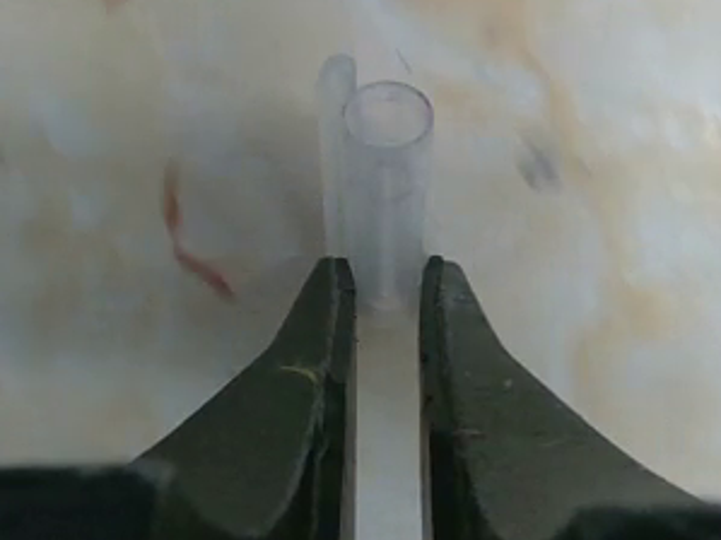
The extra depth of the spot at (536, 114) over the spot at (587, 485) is 7.3 cm.
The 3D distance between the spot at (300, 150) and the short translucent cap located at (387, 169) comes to 1.4 cm.
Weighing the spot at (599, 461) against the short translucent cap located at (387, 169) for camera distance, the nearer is the spot at (599, 461).
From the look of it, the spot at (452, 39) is 14.8 cm from the camera.
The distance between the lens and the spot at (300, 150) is 15.6 cm.
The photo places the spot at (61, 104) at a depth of 16.0 cm.
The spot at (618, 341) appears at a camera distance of 15.8 cm.
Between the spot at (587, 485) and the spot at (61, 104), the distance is 11.2 cm.
